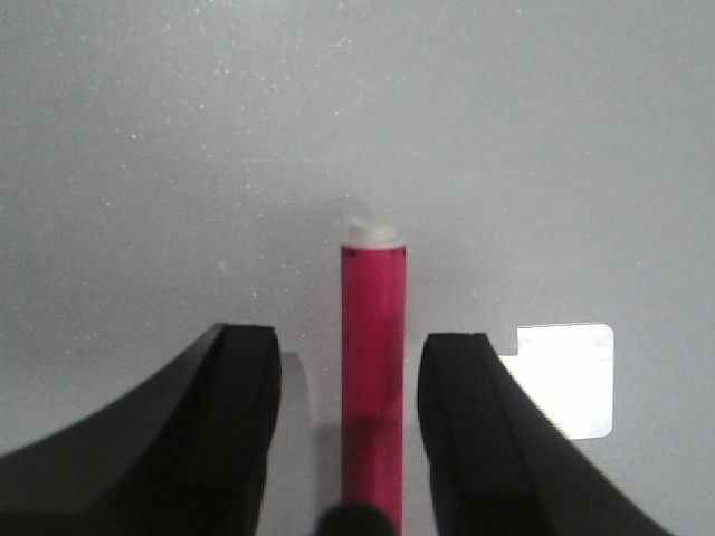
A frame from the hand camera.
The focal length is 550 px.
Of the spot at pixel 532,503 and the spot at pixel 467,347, the spot at pixel 467,347 is lower.
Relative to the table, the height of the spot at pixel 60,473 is 73 millimetres.
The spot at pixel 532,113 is 0 millimetres above the table.
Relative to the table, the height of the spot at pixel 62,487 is 76 millimetres.
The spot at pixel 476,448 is 60 millimetres above the table.
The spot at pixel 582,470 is 66 millimetres above the table.
